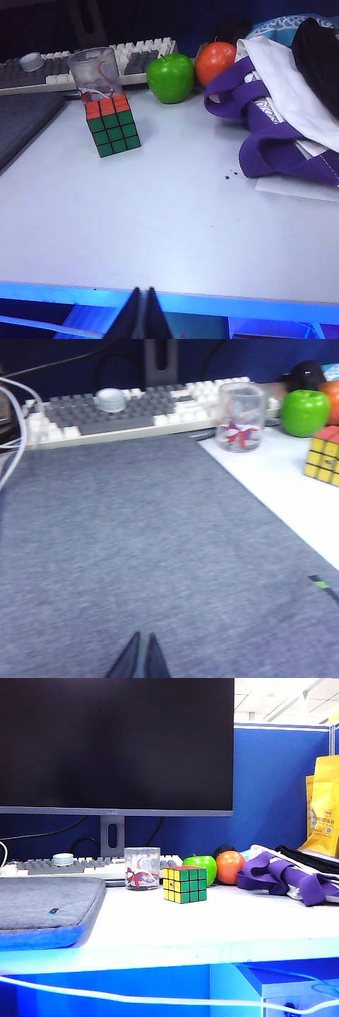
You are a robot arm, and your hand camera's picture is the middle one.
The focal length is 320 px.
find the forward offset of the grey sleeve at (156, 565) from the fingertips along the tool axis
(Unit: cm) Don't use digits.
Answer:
Fifteen centimetres
